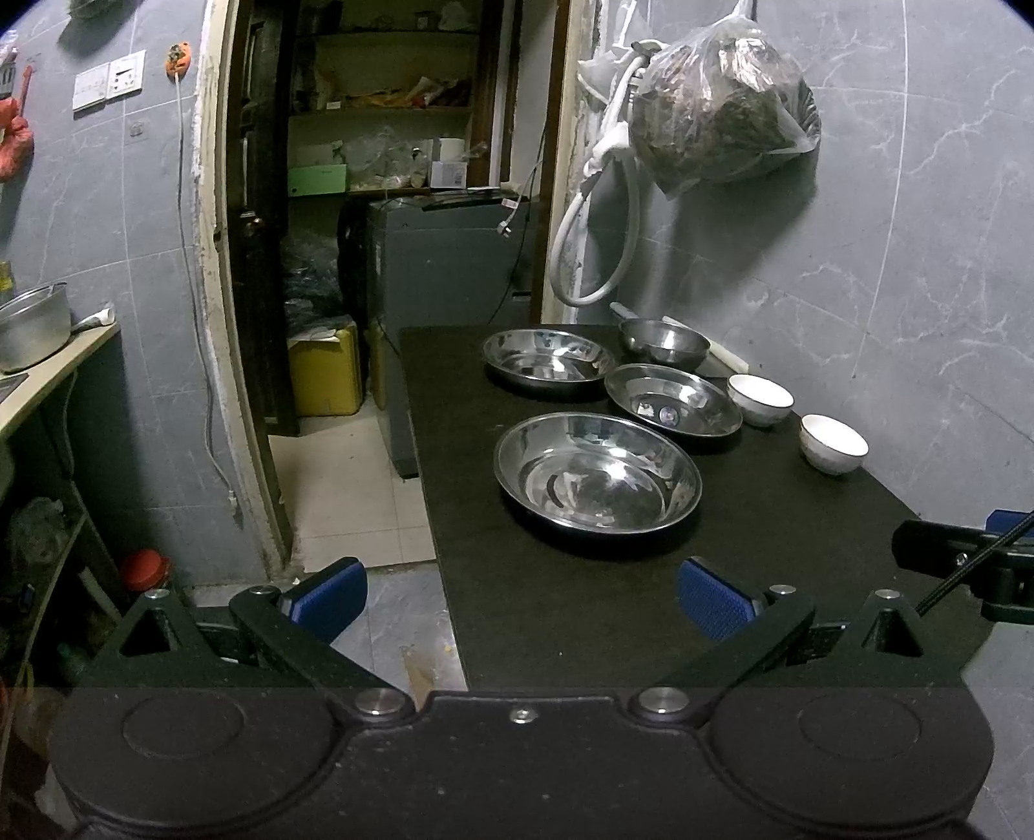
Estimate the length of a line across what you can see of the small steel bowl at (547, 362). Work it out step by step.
Real span ≈ 15.0 cm
Edges: (482, 350), (606, 373)
Apparent span = sqrt((606 - 482)^2 + (373 - 350)^2) = 126 px
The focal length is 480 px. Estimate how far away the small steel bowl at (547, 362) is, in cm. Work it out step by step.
Depth = focal length * real span / apparent span = 480 * 15.0 / 126 = 57.1 cm
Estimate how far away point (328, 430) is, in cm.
181.8
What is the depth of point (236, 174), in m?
0.752
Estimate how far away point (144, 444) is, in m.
0.848
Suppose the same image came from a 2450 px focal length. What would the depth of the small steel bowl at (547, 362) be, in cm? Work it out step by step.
Depth = focal length * real span / apparent span = 2450 * 15.0 / 126 = 291.7 cm
